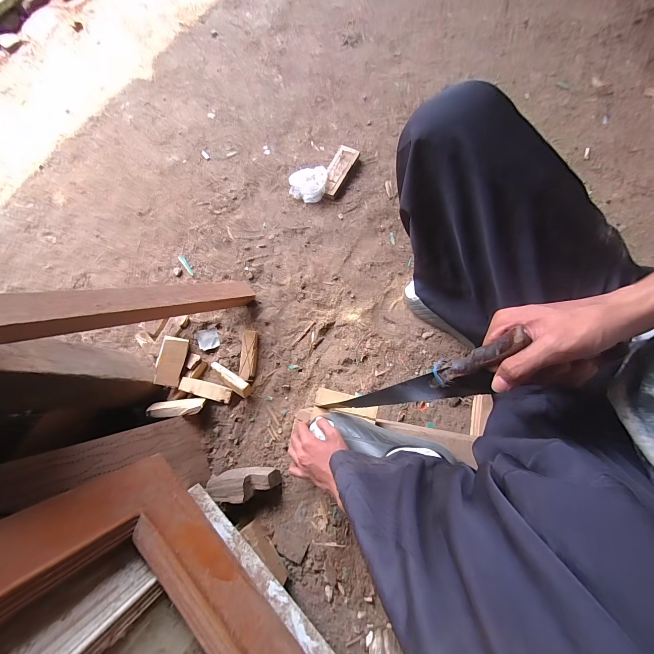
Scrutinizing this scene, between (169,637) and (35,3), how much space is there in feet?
5.970

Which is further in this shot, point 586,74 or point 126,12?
point 126,12

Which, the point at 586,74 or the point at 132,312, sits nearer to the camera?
the point at 132,312

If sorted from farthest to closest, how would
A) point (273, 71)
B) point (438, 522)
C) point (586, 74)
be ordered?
point (273, 71)
point (586, 74)
point (438, 522)

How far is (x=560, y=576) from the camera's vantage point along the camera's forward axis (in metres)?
0.126

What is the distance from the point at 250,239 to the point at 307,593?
0.855 meters

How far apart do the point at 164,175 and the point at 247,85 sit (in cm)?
39.2

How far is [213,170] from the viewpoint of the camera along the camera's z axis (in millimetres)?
889

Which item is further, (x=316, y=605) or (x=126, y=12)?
(x=126, y=12)

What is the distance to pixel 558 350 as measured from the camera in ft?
0.765

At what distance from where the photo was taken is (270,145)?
2.942 ft

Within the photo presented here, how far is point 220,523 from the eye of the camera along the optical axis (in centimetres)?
59.4

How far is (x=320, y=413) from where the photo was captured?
0.587 m

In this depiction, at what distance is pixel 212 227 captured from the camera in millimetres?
845

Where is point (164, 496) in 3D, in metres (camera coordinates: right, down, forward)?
(-0.284, 0.298, 0.514)

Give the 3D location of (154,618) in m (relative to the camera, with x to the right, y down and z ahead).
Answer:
(-0.247, 0.419, 0.421)

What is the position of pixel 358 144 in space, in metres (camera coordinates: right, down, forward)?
(0.092, -0.536, 0.859)

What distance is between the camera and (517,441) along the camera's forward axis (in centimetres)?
27.4

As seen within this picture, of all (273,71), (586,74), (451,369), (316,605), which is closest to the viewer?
(451,369)

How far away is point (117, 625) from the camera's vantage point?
0.383m

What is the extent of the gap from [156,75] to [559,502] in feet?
4.528

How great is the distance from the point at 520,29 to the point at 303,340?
1067 millimetres

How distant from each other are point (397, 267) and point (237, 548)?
724 millimetres
